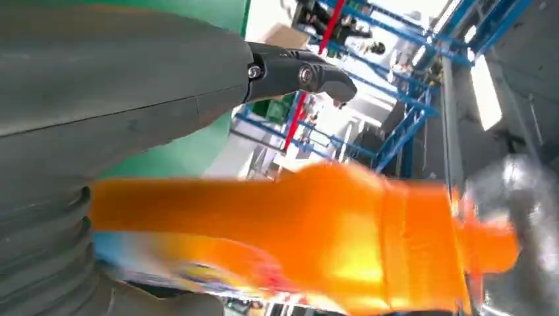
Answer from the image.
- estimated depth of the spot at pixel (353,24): 3.87m
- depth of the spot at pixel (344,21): 3.86m
